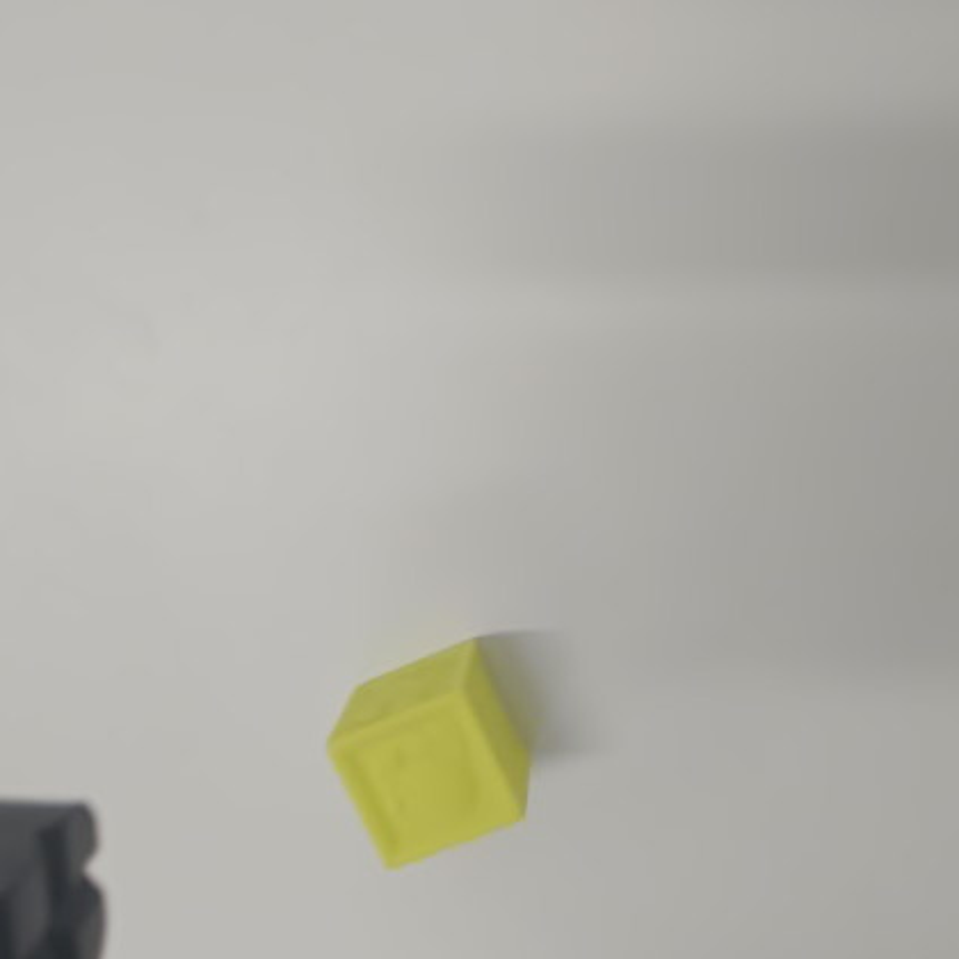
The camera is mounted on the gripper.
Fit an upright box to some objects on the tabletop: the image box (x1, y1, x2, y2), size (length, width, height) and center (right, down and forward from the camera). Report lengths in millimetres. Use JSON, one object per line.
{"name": "yellow cube", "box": [329, 642, 530, 868], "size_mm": [59, 59, 53], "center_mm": [-16, 99, 436]}

